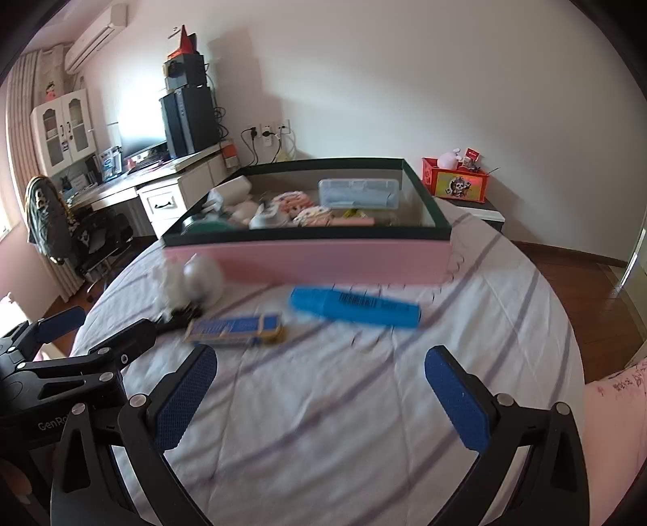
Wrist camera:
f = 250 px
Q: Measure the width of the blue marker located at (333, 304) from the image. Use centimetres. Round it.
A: approximately 2 cm
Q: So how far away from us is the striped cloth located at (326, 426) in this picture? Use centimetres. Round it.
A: approximately 13 cm
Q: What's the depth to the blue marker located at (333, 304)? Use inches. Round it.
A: approximately 7 in
